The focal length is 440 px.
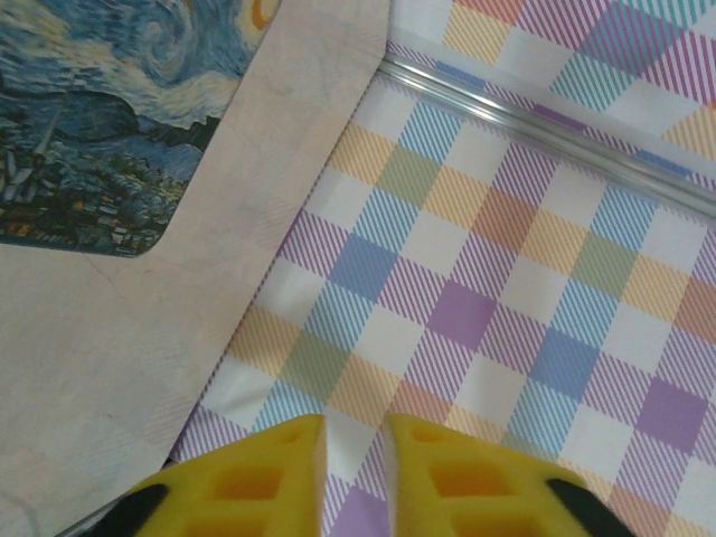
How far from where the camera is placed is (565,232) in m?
0.725

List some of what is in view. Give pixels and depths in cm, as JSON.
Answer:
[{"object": "tin", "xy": [100, 123], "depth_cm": 12.0}]

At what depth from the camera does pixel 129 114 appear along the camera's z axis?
128mm

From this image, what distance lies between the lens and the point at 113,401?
371 millimetres

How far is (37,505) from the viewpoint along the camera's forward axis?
1.083ft

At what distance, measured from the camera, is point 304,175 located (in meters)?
0.596

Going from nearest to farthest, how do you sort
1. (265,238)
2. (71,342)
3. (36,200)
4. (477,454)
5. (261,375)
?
(477,454)
(36,200)
(71,342)
(265,238)
(261,375)

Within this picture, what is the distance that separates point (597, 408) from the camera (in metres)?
0.675

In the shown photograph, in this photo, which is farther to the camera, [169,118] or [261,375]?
[261,375]

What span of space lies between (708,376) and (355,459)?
56.7 centimetres

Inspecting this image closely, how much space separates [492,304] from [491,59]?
37.7 centimetres

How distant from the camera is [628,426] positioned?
67.0 centimetres

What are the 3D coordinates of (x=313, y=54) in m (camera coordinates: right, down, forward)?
(-0.038, -0.215, 0.436)

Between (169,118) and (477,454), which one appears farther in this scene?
(169,118)

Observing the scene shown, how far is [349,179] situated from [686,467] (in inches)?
27.06

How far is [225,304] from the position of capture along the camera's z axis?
53.1cm

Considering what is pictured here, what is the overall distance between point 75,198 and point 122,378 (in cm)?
29.2

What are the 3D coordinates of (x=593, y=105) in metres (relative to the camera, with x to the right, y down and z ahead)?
(0.362, -0.246, 0.651)
